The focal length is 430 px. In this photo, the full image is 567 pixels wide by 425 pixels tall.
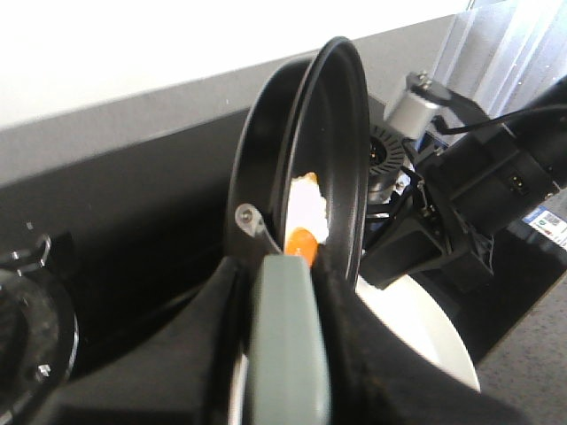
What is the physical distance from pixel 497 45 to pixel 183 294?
2.993 feet

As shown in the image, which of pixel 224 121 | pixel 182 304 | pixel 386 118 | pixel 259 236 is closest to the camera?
pixel 259 236

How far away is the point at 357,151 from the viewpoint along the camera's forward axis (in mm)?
267

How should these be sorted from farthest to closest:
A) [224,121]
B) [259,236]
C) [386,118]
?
[224,121] → [386,118] → [259,236]

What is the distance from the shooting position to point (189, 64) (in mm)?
631

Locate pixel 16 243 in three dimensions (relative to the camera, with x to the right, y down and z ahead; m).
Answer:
(-0.242, 0.045, 0.396)

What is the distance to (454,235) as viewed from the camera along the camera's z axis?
0.853ft

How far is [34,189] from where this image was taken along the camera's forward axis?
0.45m

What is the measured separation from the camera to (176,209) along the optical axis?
0.45 metres

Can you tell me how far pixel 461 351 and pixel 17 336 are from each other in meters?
0.32

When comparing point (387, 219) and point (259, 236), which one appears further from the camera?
point (387, 219)

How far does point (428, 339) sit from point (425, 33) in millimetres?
762

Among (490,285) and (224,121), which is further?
(224,121)

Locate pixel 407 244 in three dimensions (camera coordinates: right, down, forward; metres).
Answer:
(0.090, 0.038, 0.318)

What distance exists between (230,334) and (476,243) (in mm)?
216

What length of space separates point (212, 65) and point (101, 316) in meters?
0.42

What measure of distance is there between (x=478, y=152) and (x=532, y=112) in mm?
37

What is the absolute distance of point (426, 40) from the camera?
897 mm

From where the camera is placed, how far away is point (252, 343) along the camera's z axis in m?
0.08

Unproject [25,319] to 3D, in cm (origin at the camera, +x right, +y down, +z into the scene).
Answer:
(-19.5, 9.5, 33.0)

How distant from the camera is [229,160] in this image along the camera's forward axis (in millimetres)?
529

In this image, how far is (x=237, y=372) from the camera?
0.290ft

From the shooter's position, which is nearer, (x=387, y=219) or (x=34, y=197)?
(x=387, y=219)
